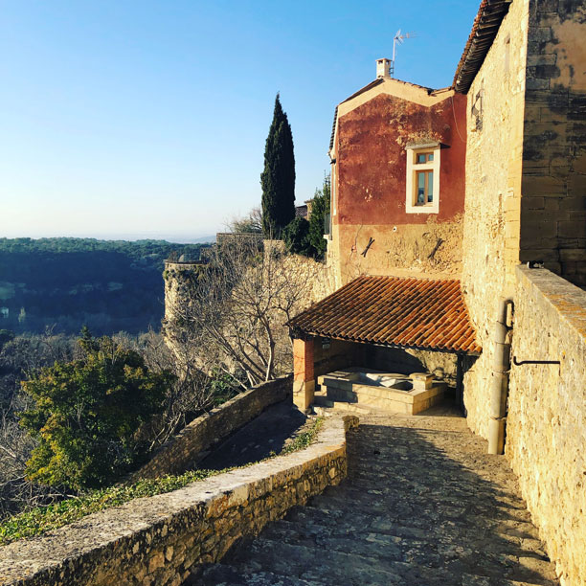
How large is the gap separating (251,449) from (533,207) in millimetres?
8362

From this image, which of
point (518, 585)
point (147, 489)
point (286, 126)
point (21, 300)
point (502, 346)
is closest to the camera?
point (518, 585)

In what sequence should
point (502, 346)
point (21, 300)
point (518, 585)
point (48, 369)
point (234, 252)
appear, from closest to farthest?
point (518, 585), point (502, 346), point (48, 369), point (234, 252), point (21, 300)

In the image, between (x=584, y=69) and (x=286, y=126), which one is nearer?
(x=584, y=69)

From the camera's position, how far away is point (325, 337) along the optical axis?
12.0m

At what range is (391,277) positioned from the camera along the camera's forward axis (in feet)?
43.5

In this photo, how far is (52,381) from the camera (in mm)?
12469

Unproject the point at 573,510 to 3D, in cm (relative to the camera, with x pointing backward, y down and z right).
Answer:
(-339, 141, 181)

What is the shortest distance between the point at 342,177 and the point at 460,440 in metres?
7.68

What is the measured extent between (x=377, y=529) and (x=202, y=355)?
15722mm

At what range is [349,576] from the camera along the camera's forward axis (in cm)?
371

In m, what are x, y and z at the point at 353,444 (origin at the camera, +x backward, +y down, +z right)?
(-7.91, 2.29, 0.92)

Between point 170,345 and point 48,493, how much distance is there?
13429mm

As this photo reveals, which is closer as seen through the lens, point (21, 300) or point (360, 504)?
point (360, 504)

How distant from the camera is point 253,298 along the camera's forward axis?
16.2m

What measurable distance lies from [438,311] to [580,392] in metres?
8.13

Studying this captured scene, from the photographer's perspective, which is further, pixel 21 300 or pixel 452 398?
pixel 21 300

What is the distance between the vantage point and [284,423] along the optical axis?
502 inches

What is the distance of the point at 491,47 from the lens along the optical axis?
27.5 feet

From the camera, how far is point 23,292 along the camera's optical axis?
55844 mm

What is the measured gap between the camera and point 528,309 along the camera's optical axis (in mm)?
5777

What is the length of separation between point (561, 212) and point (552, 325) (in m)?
2.86

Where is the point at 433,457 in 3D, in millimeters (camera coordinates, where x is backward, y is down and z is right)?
(-7598, 2378, 2032)
